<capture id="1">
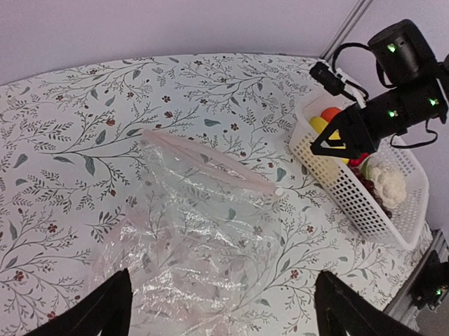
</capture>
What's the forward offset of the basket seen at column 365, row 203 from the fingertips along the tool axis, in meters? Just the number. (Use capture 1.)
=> 0.234
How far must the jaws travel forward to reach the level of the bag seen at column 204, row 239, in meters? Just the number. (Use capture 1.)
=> 0.194
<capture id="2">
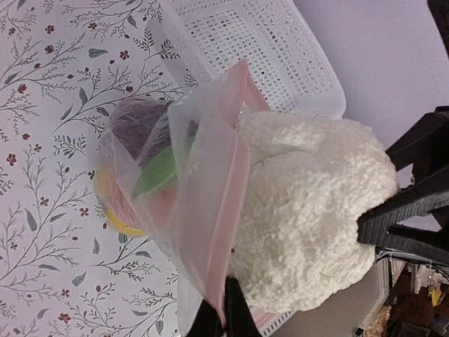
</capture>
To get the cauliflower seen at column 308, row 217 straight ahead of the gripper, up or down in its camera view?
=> up
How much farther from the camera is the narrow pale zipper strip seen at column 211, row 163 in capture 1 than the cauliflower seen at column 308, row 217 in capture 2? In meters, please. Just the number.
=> 0.310
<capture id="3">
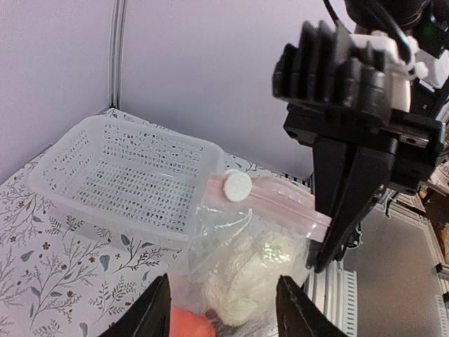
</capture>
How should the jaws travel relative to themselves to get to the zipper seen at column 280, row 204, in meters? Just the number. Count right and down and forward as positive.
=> [0.031, -0.014, 0.043]
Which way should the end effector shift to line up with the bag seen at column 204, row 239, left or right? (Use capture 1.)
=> left
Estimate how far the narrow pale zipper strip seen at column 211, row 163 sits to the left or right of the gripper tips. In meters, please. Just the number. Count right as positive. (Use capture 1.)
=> -0.020
